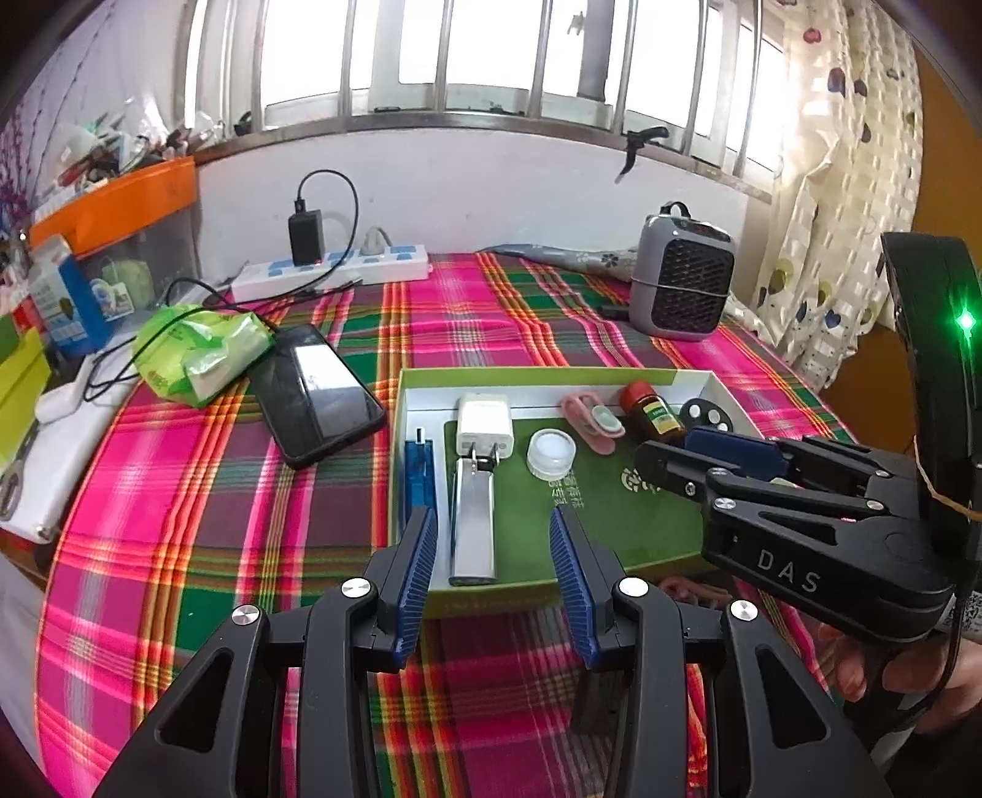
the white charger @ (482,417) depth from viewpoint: 224 millimetres
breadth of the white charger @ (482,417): 32 millimetres
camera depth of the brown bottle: 233 millimetres
